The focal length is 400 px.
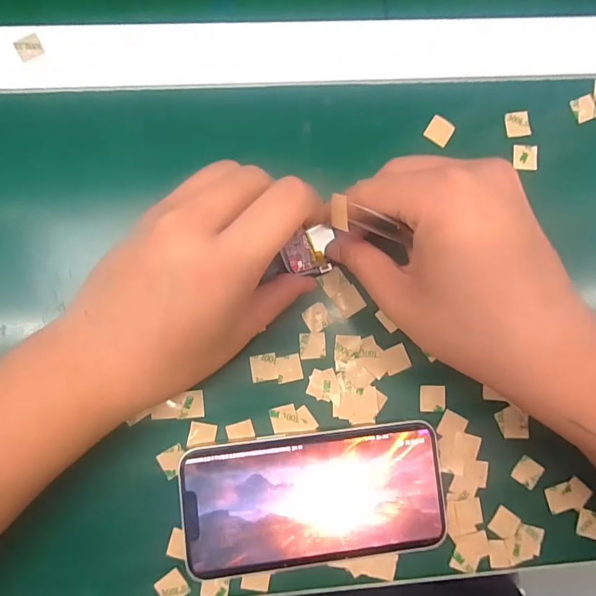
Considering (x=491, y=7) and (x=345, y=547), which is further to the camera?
(x=491, y=7)

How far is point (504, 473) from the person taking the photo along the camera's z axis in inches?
9.61

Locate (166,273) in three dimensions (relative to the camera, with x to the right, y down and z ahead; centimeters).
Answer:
(-5.3, -1.0, 16.1)

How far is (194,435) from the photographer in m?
0.229

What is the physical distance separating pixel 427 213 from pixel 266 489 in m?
0.167

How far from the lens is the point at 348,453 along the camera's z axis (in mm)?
228

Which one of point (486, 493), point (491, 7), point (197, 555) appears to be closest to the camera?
point (197, 555)

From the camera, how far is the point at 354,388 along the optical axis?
0.237 metres

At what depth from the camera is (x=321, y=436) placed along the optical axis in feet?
0.751

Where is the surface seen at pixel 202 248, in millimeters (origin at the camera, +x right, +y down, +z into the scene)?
(-38, -19, 159)

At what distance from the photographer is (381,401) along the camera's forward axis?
0.784 feet

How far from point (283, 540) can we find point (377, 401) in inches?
3.63

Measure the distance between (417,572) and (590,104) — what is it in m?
0.307

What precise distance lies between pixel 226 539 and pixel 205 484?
31 mm

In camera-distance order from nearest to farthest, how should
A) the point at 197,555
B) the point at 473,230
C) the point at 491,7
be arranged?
the point at 473,230, the point at 197,555, the point at 491,7

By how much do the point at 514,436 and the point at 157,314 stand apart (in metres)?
0.215

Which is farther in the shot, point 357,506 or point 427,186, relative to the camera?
point 357,506

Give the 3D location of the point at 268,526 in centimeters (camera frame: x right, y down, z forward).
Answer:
(-1.7, 12.6, 22.1)

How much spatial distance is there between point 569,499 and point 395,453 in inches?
4.42

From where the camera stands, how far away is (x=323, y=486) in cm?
22.7

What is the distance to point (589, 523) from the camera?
246 mm

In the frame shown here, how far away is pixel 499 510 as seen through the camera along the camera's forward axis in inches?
9.54

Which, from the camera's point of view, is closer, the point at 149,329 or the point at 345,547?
the point at 149,329
